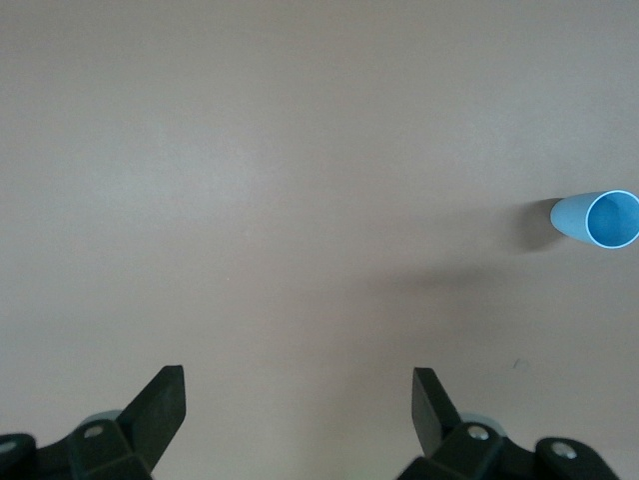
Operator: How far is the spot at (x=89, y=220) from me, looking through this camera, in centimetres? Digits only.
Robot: 61.2
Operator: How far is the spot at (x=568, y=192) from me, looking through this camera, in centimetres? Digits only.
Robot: 60.5
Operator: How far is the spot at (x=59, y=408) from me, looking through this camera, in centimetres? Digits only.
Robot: 65.5
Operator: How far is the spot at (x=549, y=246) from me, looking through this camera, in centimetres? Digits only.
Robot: 61.6
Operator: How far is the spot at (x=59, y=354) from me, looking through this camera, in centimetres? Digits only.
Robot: 64.2
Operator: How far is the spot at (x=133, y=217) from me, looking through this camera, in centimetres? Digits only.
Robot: 61.1
